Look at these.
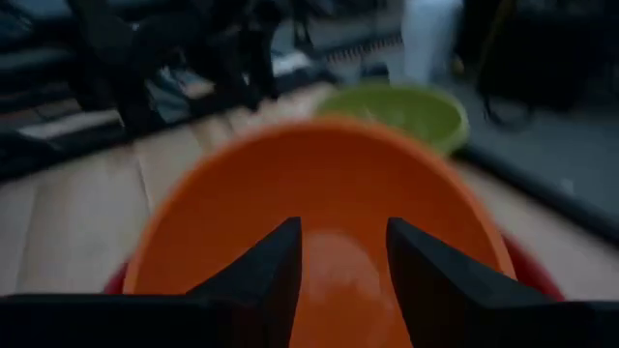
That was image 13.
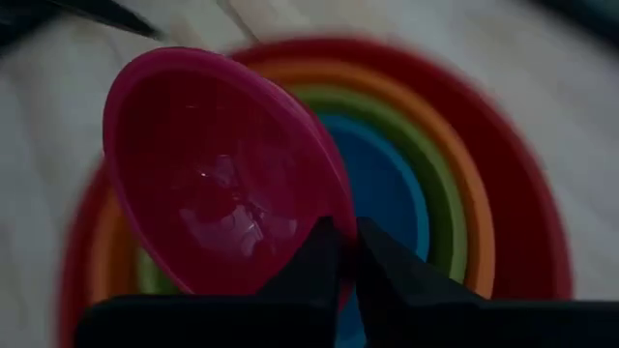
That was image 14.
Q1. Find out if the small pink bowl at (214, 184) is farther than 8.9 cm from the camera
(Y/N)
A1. Y

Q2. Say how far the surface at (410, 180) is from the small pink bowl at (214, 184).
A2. 11.9 cm

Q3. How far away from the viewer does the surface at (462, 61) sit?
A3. 31.2 cm

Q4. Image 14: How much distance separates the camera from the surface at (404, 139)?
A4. 20.0 cm

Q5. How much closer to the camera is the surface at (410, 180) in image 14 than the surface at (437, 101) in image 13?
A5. 21.1 cm

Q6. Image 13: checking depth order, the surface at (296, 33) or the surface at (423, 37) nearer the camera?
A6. The surface at (423, 37)

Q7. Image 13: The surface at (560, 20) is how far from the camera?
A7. 181.4 cm

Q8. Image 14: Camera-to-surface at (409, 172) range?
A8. 19.8 cm

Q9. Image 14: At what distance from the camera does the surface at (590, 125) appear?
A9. 26.5 cm

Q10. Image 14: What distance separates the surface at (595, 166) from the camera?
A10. 25.1 cm

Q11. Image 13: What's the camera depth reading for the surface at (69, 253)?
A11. 35.2 cm

